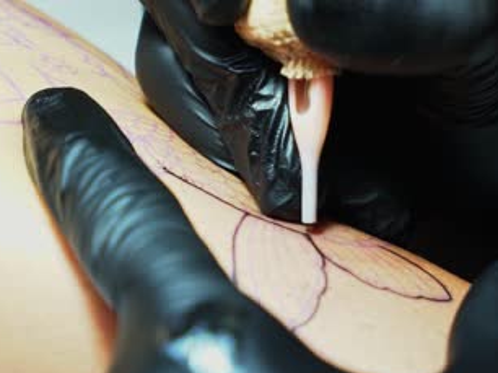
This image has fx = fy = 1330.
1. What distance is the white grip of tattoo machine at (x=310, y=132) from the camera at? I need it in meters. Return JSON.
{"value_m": 0.366}
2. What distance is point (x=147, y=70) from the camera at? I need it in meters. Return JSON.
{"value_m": 0.426}
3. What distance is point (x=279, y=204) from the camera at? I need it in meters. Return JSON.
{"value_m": 0.375}
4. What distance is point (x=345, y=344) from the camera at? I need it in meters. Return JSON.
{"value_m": 0.333}
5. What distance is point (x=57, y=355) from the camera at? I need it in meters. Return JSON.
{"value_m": 0.345}
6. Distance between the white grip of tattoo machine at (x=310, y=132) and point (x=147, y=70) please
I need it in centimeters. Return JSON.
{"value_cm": 8.4}
